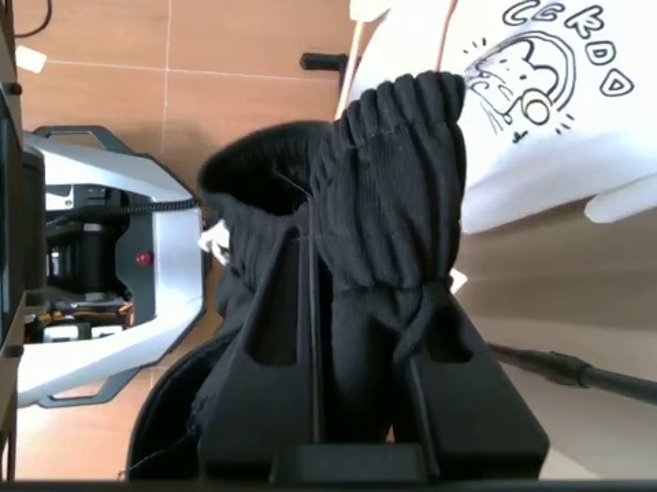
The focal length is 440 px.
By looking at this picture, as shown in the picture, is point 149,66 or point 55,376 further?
point 149,66

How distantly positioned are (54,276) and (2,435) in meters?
0.711

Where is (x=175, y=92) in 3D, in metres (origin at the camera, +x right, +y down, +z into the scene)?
(-0.415, -0.420, 1.182)

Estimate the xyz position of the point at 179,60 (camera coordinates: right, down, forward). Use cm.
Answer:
(-40.7, -51.0, 119.0)

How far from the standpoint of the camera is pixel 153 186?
957mm

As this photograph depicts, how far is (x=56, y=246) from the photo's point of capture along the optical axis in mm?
927

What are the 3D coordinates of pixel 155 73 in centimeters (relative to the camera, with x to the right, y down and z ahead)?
(-46.9, -47.1, 117.3)

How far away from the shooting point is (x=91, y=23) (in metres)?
1.149

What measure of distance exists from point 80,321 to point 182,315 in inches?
9.01

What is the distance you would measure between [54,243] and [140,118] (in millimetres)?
421

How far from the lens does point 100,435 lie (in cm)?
113.9

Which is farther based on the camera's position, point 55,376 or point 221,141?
point 221,141

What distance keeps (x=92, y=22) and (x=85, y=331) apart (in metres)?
0.826

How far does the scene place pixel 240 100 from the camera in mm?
1220

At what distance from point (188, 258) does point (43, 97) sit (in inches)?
24.55

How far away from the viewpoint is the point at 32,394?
0.847 m

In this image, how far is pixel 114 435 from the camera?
1147 mm

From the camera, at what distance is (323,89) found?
1.279 metres

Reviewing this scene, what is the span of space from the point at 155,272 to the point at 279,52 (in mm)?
729

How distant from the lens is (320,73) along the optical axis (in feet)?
4.198
